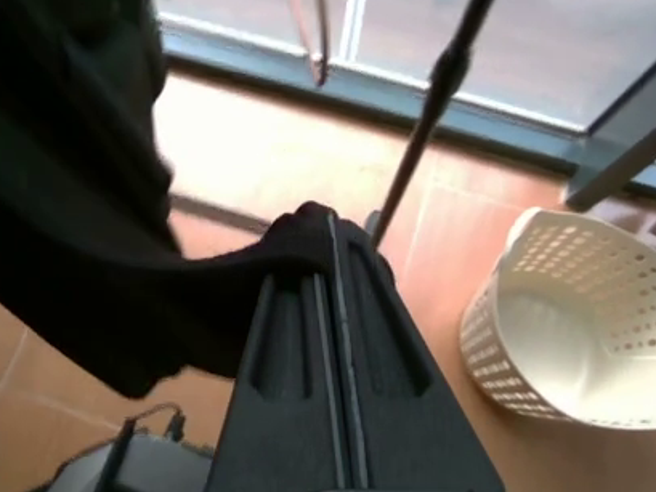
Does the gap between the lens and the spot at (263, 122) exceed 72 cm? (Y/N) Y
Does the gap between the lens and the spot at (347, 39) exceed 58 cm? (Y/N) Y
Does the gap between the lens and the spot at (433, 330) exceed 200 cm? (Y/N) N
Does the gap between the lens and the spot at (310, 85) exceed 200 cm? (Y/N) N
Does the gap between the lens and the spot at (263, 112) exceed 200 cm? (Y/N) N
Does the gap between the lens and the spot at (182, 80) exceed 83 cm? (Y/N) Y
